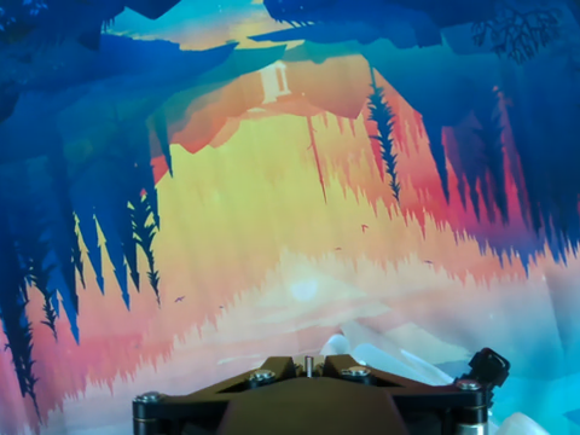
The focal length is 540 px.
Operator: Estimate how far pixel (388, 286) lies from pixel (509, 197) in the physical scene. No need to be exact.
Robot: 12 centimetres
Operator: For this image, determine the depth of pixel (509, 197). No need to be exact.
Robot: 45 centimetres
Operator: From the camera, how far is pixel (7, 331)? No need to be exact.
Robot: 45 centimetres
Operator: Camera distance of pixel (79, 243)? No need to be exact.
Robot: 45 centimetres
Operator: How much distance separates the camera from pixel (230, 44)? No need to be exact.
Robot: 45 centimetres
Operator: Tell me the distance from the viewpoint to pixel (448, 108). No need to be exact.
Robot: 45 centimetres
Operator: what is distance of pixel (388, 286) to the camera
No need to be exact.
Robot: 45 centimetres
